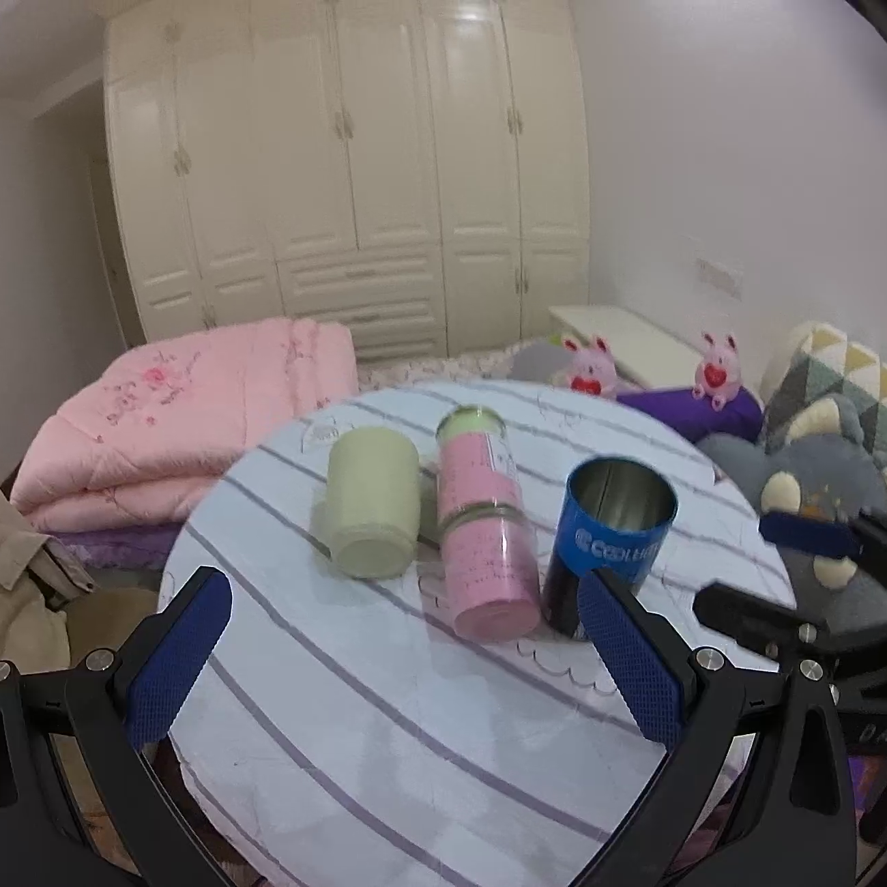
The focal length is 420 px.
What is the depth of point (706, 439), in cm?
70.7
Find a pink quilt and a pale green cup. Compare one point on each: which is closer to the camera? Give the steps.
Pink quilt: at (136, 447), depth ≈ 79.9 cm
Pale green cup: at (374, 506), depth ≈ 29.2 cm
Depths: 29.2 < 79.9
Closer to the camera: pale green cup
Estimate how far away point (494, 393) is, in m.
0.533
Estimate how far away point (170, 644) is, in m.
0.074
